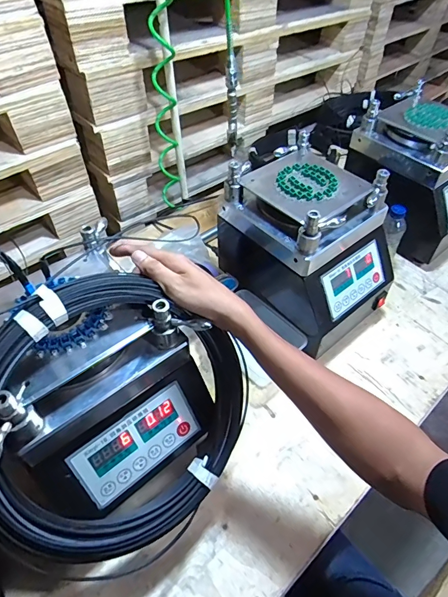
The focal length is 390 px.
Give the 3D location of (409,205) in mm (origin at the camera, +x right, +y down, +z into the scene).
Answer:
(436, -219, 881)

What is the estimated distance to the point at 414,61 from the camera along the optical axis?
1.620 m

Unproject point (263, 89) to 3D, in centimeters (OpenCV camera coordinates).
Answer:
(11.9, -62.5, 113.4)

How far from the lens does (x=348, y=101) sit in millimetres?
1299

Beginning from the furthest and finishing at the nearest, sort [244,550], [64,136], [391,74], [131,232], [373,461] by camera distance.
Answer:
[391,74], [131,232], [64,136], [244,550], [373,461]

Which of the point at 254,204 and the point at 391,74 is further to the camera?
the point at 391,74

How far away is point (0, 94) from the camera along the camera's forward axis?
724mm

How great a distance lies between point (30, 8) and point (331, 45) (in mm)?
974

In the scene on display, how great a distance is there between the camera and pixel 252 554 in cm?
54.0

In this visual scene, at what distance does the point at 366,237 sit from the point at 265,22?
0.703m

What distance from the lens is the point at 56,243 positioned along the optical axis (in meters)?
1.018

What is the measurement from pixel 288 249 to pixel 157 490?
417 mm

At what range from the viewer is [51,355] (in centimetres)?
42.8

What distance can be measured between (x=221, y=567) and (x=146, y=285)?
15.70 inches

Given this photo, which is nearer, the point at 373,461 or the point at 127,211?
the point at 373,461

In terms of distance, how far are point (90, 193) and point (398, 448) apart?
891mm

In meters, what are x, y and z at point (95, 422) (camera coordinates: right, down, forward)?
(-0.148, 0.142, 0.453)

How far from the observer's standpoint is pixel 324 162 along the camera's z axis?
2.265ft

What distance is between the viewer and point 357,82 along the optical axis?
1.410 meters

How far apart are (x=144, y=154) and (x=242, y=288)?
49.1 centimetres

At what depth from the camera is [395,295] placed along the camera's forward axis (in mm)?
852

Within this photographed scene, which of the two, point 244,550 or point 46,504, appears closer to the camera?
point 46,504

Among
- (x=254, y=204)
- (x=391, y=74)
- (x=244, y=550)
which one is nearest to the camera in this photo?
(x=244, y=550)
